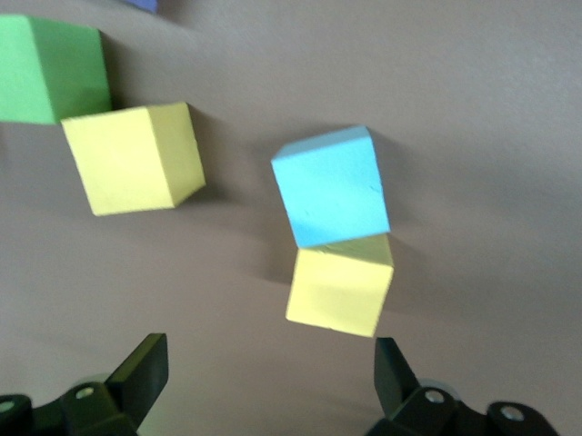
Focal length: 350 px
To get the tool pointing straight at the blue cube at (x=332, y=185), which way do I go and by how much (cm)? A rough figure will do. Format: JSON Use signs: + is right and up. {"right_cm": 3, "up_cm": 8}
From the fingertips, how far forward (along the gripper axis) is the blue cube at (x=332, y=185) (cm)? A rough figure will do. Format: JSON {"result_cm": 5}
